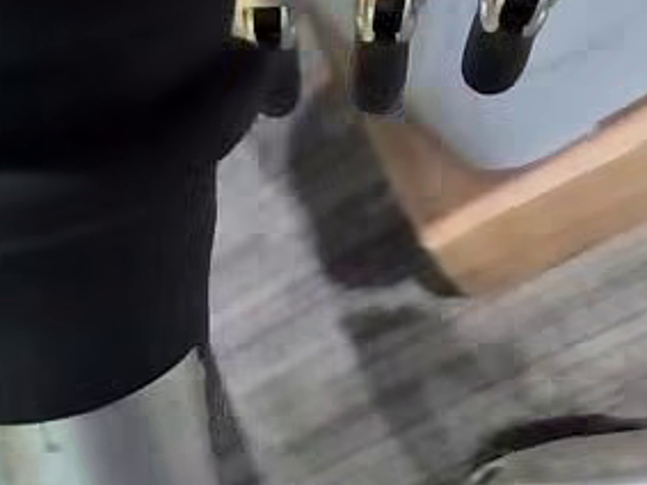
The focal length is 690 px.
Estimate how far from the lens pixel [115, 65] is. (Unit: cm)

The z-distance from the camera to pixel [115, 65] is 4.9 centimetres.

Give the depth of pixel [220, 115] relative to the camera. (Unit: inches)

In this image, the depth of pixel [220, 115] is roughly 2.4 inches.

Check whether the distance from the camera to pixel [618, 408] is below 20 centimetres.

No.

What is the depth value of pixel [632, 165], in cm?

Seen from the camera, pixel [632, 165] lies at a depth of 42.4 centimetres.

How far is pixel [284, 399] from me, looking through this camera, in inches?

Seen from the camera, pixel [284, 399] lies at a depth of 24.8 inches.

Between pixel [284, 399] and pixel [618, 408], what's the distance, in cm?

Pixel [284, 399] and pixel [618, 408] are 27.5 centimetres apart.

